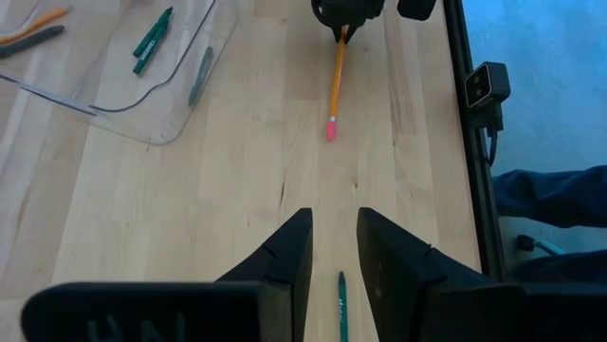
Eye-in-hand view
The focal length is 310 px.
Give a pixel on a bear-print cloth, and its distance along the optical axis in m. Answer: No bear-print cloth in this image.
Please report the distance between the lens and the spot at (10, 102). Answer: 0.377 m.
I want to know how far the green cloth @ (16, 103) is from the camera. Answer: Not found.
